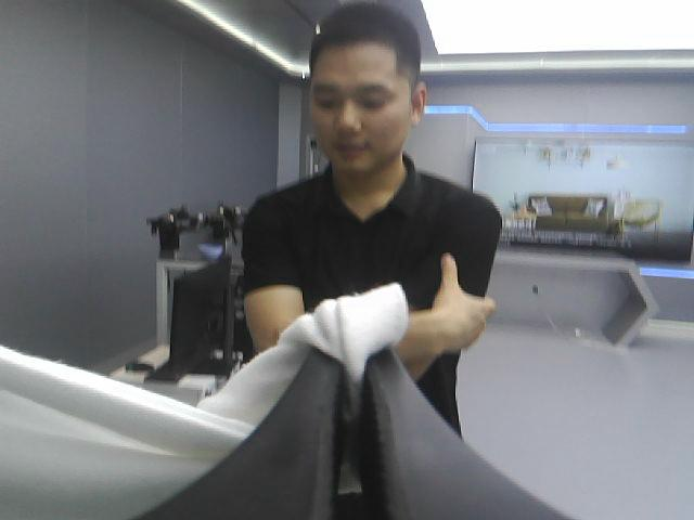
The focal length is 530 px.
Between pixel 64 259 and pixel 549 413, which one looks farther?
pixel 64 259

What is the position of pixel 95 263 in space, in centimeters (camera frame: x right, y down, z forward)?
(-151.0, 17.4, 326.8)

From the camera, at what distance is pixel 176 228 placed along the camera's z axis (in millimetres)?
3398

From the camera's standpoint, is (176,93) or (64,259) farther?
(176,93)

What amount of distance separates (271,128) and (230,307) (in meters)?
2.667

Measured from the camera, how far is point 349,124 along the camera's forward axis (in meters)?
0.767

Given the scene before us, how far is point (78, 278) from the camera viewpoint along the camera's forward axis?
316.1cm

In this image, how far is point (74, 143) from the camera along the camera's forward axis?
3015 mm

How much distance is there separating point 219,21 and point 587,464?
3305mm

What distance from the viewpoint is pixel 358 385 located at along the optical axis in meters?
0.104

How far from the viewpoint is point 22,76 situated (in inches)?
105.14

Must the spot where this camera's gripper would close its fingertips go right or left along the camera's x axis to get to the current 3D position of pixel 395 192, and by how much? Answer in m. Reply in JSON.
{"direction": "right", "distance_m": 0.083}

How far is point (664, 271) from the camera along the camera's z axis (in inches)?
135.33

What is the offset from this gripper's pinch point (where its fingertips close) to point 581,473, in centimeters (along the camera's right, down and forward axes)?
(93.5, 91.6, 202.0)

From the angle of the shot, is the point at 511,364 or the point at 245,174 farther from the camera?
the point at 245,174

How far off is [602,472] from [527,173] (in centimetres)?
195.5

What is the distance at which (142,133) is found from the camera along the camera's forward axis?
348.0cm

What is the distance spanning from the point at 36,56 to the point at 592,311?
12.029ft

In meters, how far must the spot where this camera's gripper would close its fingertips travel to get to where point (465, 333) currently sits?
0.555

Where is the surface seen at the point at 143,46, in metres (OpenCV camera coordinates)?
(-1.262, -1.185, 3.381)

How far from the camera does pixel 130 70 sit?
3.307 meters

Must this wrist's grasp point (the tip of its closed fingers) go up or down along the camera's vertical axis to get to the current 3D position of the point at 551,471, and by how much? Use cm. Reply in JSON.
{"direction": "down", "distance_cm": 91.5}

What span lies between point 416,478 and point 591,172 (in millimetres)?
3734

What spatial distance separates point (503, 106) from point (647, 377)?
1871 mm

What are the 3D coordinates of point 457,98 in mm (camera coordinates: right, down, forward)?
(768, -944, 3696)

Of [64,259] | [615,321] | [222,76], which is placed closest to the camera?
[64,259]

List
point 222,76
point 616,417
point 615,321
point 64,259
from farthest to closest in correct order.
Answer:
point 222,76 → point 615,321 → point 64,259 → point 616,417
